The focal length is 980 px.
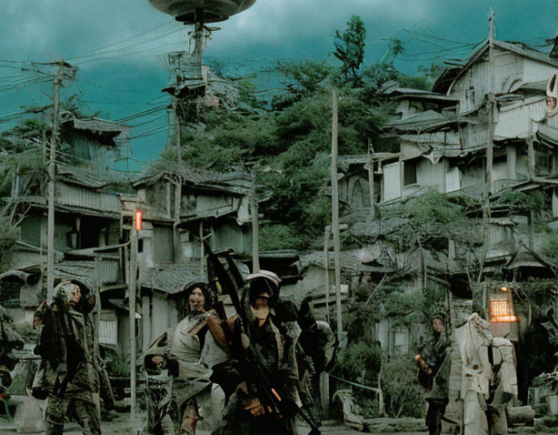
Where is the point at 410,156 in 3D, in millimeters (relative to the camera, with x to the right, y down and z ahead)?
(6283, -2891, 47246)

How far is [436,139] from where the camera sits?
4671 cm

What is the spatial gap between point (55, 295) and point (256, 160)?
126ft

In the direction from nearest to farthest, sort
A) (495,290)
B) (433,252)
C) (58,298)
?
(58,298) < (495,290) < (433,252)

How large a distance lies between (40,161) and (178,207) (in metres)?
7.07

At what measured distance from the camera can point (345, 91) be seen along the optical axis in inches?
2067

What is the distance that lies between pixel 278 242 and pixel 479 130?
10.9m

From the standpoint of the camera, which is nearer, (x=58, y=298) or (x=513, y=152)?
(x=58, y=298)

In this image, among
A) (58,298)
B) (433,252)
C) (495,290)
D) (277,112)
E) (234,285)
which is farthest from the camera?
(277,112)

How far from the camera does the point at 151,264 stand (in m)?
43.8

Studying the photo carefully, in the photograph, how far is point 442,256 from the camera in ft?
118

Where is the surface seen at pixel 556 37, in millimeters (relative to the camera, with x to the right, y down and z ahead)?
(13206, -8537, 47154)

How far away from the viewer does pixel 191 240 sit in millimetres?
44992

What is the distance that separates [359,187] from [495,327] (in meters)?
22.1

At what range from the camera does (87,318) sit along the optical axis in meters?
11.3

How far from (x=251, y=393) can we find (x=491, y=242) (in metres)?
32.7

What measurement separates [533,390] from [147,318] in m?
16.5

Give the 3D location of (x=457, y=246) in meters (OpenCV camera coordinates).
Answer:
(6.50, 1.04, 35.92)

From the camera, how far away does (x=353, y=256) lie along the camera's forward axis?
36504mm

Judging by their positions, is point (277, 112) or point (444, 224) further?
point (277, 112)

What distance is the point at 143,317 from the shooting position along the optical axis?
126 ft

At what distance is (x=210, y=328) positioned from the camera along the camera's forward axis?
6.75 meters

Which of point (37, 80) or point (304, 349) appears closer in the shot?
point (304, 349)
